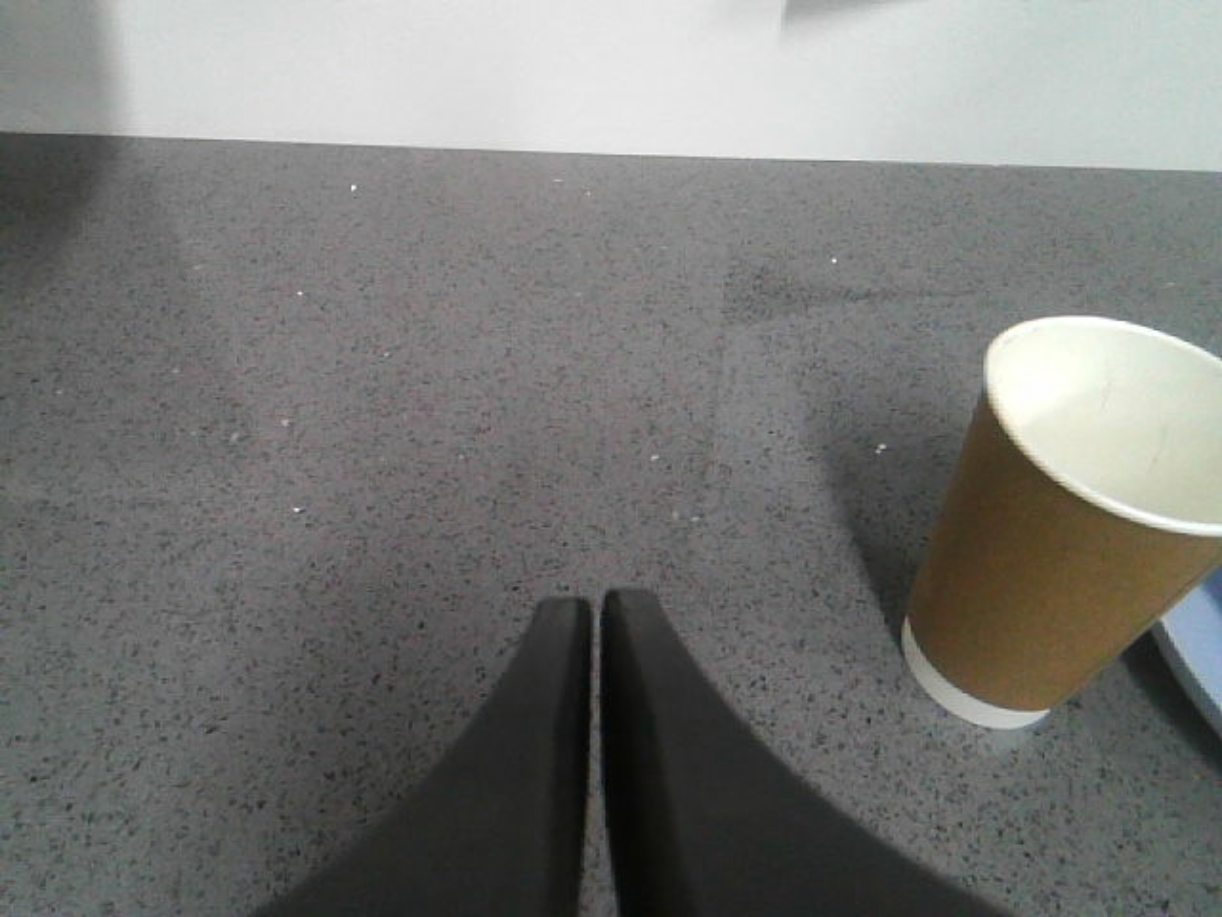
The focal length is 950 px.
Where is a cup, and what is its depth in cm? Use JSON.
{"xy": [1079, 524], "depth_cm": 26.3}
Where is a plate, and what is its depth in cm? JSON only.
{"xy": [1190, 629], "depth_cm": 35.6}
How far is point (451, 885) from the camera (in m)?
0.062
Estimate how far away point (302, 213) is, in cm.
55.1
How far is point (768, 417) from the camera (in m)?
0.453
